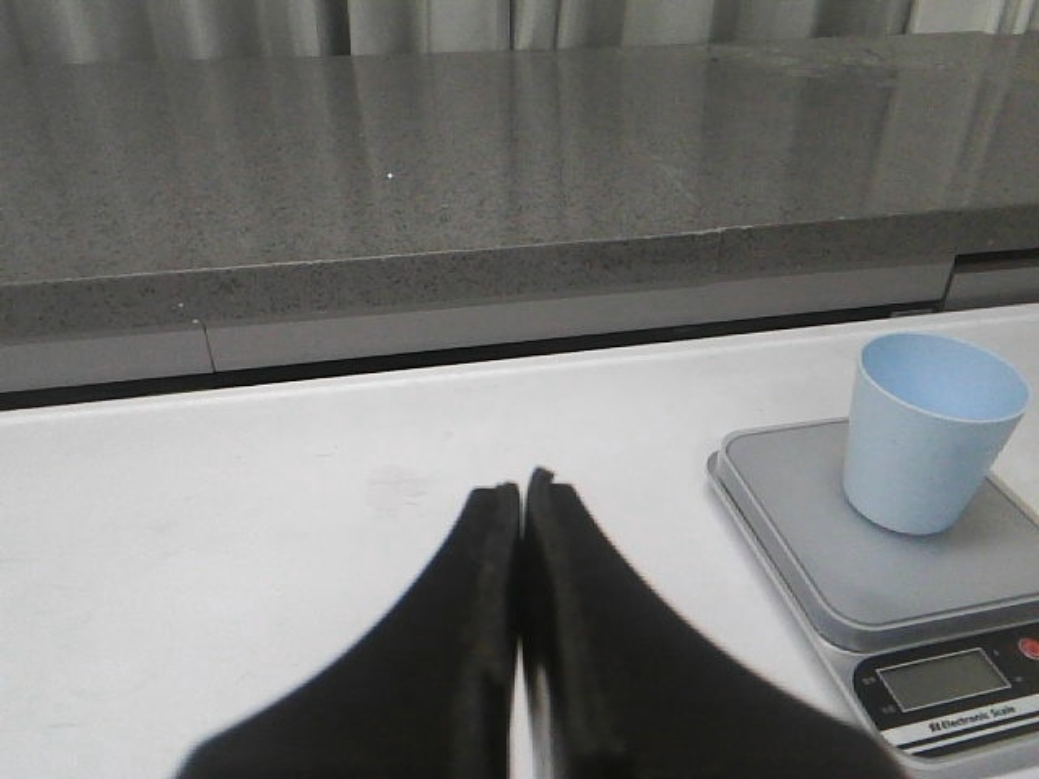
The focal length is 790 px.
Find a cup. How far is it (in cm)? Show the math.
Pixel: (944, 438)
Opposite edges: (913, 533), (952, 338)
Size in pixels = sqrt((952 - 913)^2 + (533 - 338)^2) = 199 px
True size ≈ 9.8 cm
Distance = focal length * true size / size in pixels = 790 * 9.8 / 199 = 38.9 cm
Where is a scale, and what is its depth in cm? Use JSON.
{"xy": [921, 624], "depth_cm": 36.5}
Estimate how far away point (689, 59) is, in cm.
103.0
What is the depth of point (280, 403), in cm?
56.5
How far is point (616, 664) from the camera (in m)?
0.071
